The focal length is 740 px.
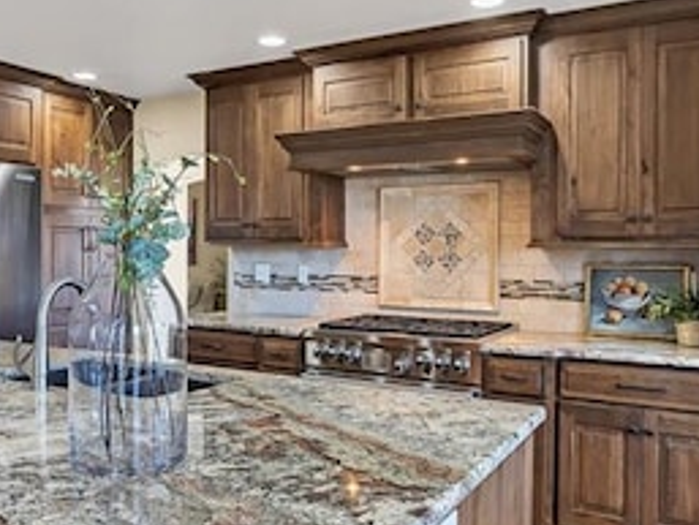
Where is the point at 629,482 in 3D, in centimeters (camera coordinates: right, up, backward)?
(112, -90, -314)

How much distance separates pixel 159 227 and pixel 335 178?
303 centimetres

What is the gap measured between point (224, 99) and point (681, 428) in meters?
3.03

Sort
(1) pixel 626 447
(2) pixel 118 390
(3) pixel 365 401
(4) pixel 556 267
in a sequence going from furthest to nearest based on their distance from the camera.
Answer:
1. (4) pixel 556 267
2. (1) pixel 626 447
3. (3) pixel 365 401
4. (2) pixel 118 390

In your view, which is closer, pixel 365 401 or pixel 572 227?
pixel 365 401

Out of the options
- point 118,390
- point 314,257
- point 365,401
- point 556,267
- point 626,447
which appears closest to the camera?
point 118,390

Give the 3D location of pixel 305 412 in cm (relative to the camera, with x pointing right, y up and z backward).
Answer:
(-12, -37, -185)

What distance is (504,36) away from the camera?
141 inches

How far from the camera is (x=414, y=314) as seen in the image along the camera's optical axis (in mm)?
4186

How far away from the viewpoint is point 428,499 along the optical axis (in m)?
1.21

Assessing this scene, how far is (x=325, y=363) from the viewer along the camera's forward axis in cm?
372

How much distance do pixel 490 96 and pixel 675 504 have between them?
1938mm

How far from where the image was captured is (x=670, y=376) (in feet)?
10.0

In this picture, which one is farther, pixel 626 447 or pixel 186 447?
pixel 626 447

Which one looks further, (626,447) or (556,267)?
(556,267)

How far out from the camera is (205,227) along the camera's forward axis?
461cm

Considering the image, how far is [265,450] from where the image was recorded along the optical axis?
58.8 inches

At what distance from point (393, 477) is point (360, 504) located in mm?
161

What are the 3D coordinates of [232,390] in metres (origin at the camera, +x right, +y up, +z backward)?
(-0.34, -0.36, -2.11)

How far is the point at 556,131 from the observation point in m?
3.59

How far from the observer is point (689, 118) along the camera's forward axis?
10.9ft

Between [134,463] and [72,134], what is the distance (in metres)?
3.99

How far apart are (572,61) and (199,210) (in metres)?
2.57
